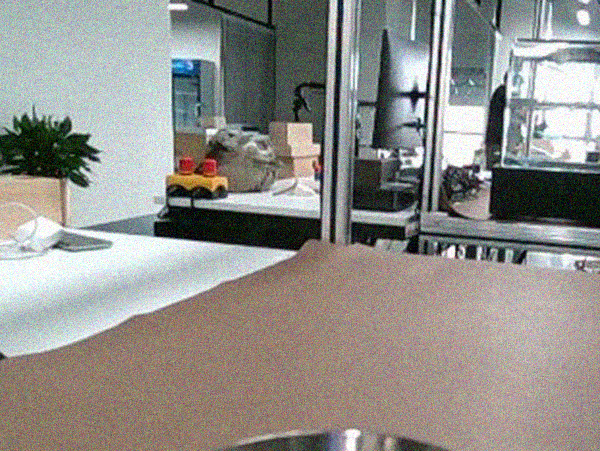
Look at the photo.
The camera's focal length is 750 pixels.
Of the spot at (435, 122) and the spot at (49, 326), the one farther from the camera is the spot at (435, 122).
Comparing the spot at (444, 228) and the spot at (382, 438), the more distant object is the spot at (444, 228).
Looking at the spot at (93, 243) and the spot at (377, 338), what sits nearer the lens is the spot at (377, 338).
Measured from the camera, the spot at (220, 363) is 648 millimeters away.
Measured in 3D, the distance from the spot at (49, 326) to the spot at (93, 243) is 480 millimeters.
